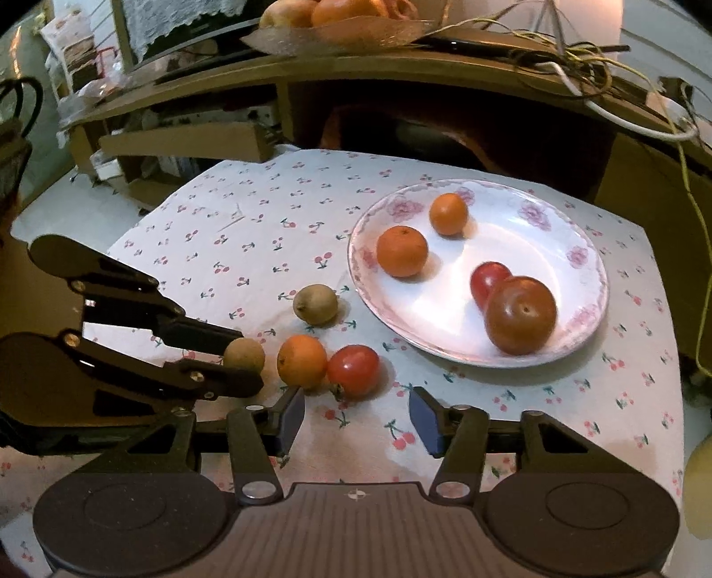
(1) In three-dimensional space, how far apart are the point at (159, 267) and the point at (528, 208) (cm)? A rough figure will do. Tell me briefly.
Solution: The straight-line distance between the point at (159, 267) and the point at (528, 208) is 34 centimeters.
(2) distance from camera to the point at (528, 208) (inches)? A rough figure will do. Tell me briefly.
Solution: From where the picture was taken, the point at (528, 208) is about 10 inches away.
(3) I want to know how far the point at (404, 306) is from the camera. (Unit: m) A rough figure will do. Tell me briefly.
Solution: The point at (404, 306) appears at a camera distance of 0.21 meters.
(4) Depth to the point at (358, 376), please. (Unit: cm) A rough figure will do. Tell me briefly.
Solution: The z-distance from the camera to the point at (358, 376) is 17 centimeters.
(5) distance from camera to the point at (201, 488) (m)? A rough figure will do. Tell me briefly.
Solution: The distance from the camera to the point at (201, 488) is 0.05 meters.
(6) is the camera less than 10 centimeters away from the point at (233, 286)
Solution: no
